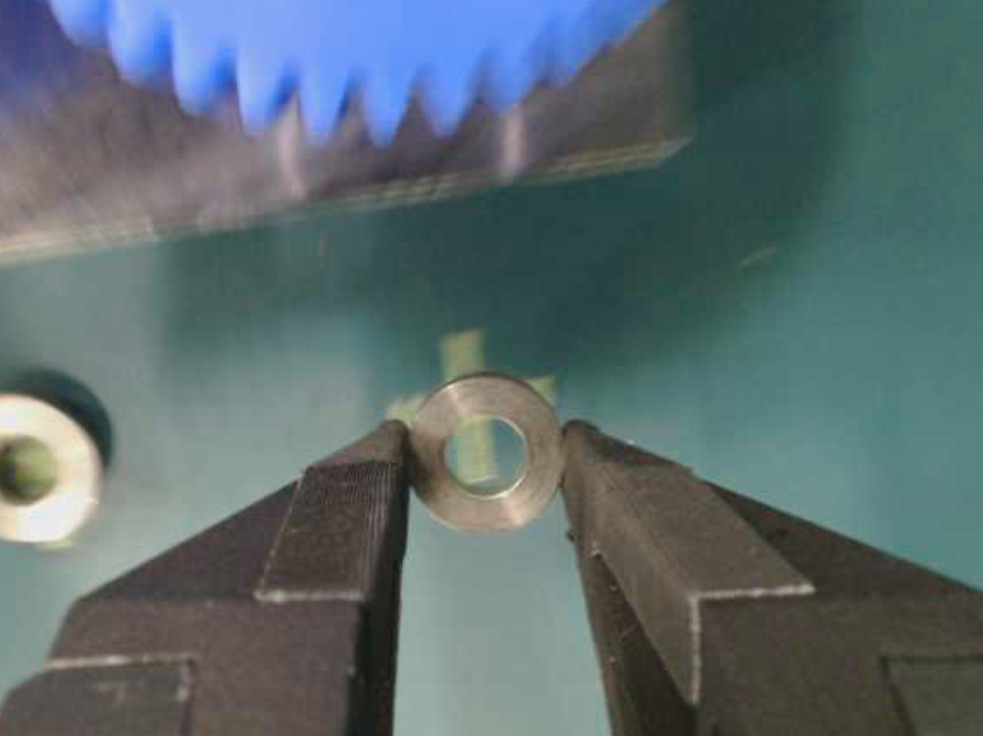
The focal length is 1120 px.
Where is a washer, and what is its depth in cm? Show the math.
Pixel: (486, 394)
Edge pixels: (488, 374), (488, 531)
Apparent size = 531 - 374 = 157 px
Real size: about 2.2 cm
Distance from the camera = focal length * real size / apparent size = 1120 * 2.2 / 157 = 15.7 cm
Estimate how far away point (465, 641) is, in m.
0.209
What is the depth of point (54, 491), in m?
0.197
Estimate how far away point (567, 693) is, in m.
0.212
